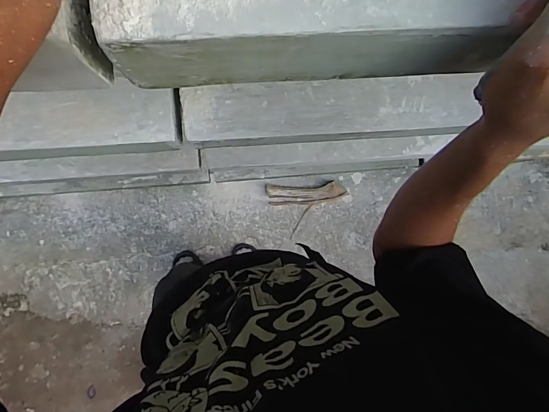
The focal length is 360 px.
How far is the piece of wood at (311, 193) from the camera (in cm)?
152.5
